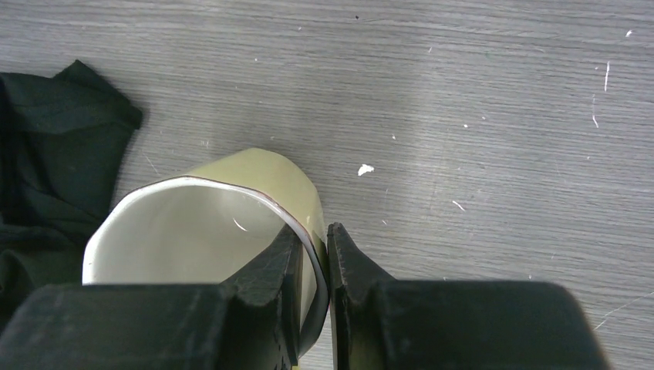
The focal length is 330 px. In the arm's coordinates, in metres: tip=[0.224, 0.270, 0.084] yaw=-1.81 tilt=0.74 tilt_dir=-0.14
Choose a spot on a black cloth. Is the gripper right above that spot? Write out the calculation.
Black cloth: at (69, 119)
Where the gripper would land: (327, 202)
Offset right in the image ≈ -0.139 m
Offset up in the image ≈ 0.051 m
Image right, in the arm's axes = (cos(yaw), sin(yaw)) = (cos(-1.81), sin(-1.81)) = (-0.237, -0.972)
Image up, in the arm's axes = (-sin(yaw), cos(yaw)) = (0.972, -0.237)
Move = offset right × image right + offset up × image up = -0.139 × (-0.237, -0.972) + 0.051 × (0.972, -0.237) = (0.083, 0.123) m
Target = tip + move = (0.224, 0.270) + (0.083, 0.123) = (0.307, 0.393) m
Distance to move = √(0.083² + 0.123²) = 0.148 m
Lined up (within 0.02 m)? 0.148 ≥ 0.02, so no
